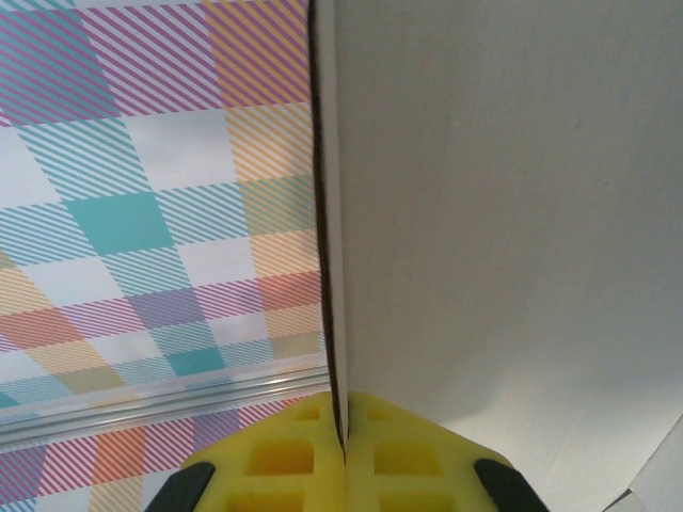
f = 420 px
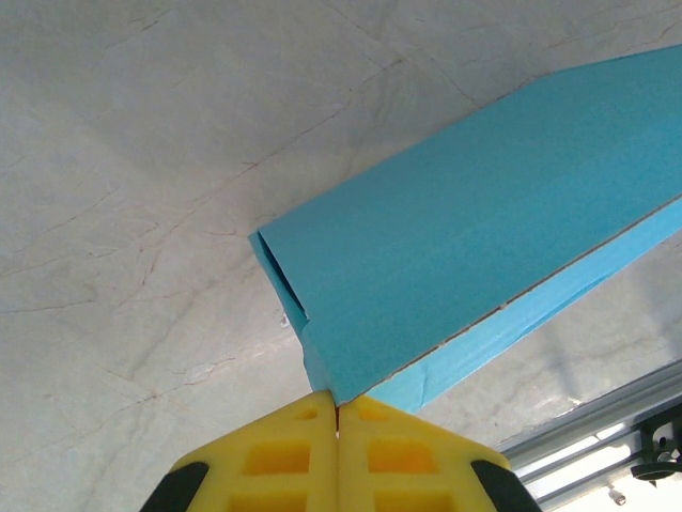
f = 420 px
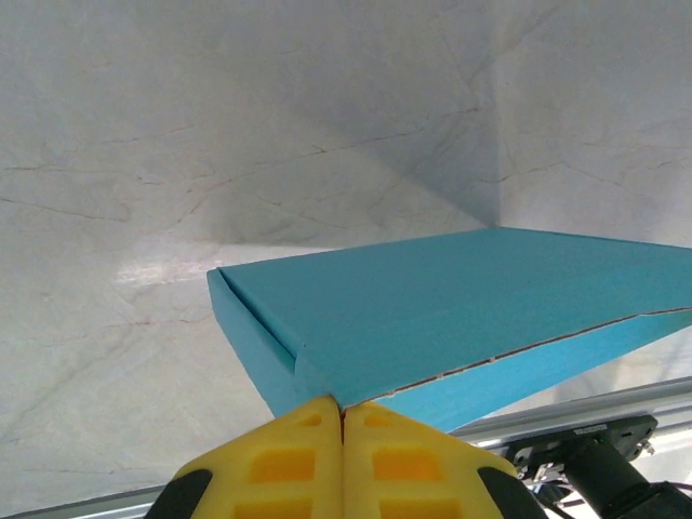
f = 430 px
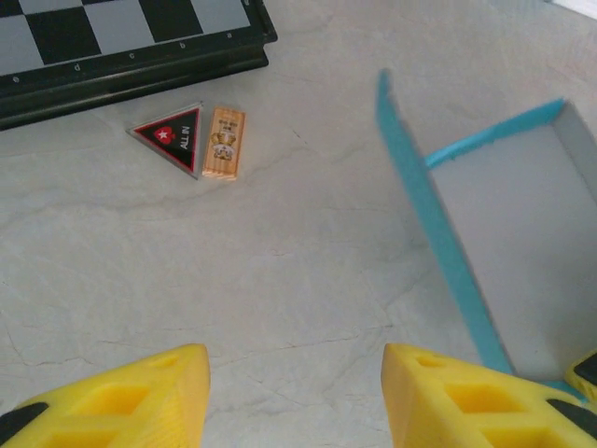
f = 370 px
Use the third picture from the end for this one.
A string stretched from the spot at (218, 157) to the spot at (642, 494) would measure 44.3 cm.
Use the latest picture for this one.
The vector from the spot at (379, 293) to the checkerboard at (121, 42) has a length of 30.2 cm.
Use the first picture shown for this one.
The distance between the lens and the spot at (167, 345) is 67.5 cm.
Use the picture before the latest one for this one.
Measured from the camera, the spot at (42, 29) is 18.0 cm away.
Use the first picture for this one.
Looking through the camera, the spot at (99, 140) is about 38.1 cm away.
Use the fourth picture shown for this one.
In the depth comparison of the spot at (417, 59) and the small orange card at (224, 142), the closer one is the small orange card at (224, 142).
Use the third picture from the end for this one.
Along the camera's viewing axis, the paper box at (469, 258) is 11.3 cm out.
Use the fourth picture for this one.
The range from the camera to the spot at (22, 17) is 26.0 cm.
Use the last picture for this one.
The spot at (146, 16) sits 28.5 cm from the camera.
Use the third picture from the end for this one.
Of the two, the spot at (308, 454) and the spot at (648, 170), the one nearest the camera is the spot at (308, 454).
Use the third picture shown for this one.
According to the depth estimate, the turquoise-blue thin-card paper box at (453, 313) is 13.7 cm from the camera.
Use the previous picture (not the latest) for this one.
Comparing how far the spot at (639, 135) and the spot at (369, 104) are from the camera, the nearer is the spot at (369, 104).
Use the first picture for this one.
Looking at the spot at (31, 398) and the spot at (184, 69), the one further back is the spot at (31, 398).
